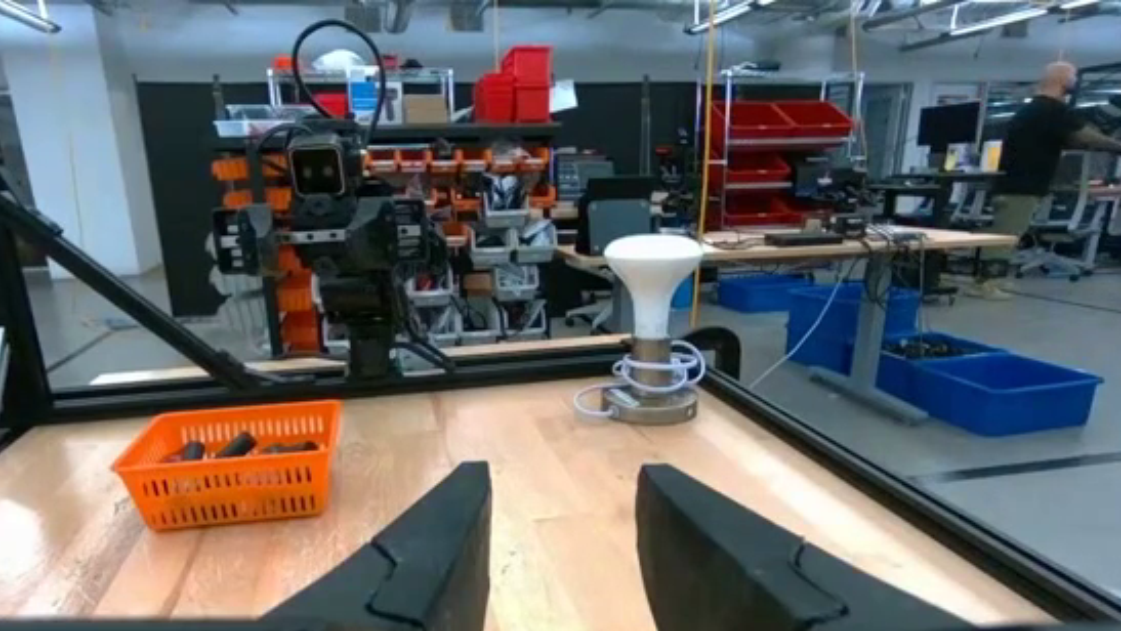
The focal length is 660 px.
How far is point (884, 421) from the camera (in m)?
2.741
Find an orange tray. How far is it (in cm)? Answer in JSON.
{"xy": [253, 488], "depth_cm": 47.4}
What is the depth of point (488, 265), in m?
2.311
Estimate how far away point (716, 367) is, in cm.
75.2
